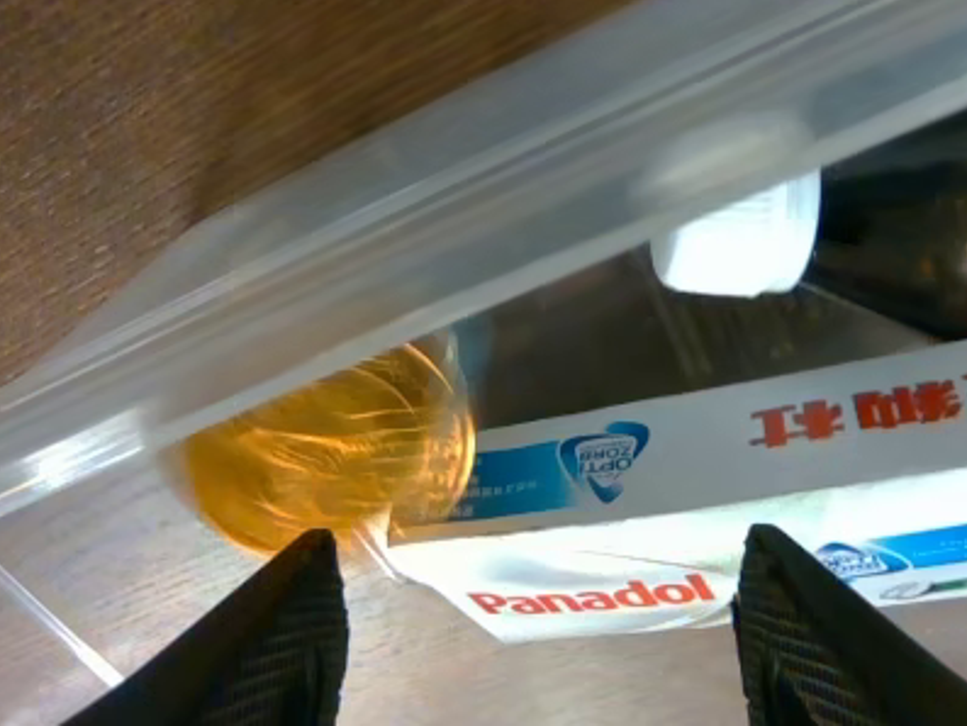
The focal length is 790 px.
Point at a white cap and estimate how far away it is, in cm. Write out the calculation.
Pixel: (736, 254)
Endpoints: (667, 286), (818, 222)
Apparent span = sqrt((818 - 667)**2 + (286 - 222)**2) = 164 px
Actual span ~ 2.6 cm
Distance from the camera = focal length * actual span / apparent span = 790 * 2.6 / 164 = 12.5 cm
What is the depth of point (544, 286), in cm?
16.4
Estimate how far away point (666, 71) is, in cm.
14.5
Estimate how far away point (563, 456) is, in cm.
14.5
